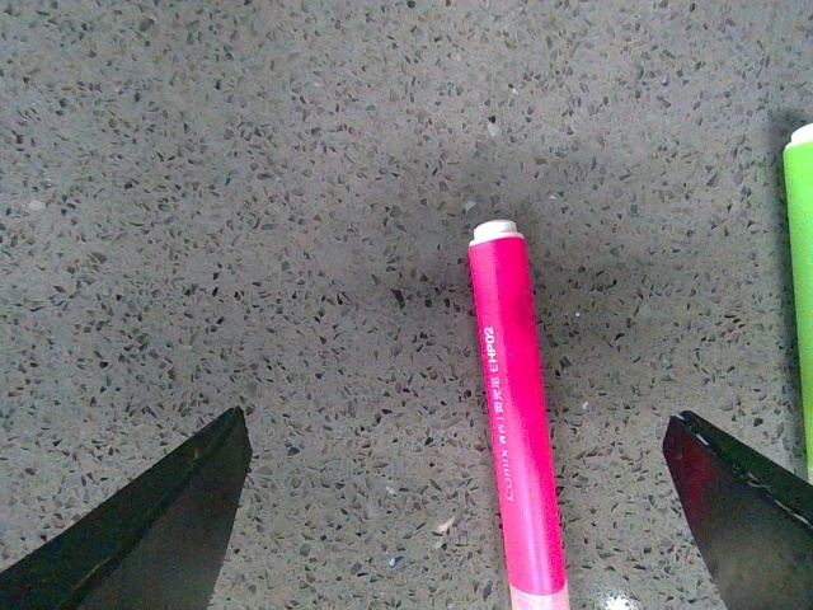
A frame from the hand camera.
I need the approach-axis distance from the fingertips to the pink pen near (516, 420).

about 2 cm

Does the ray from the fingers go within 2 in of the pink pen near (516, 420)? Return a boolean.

true

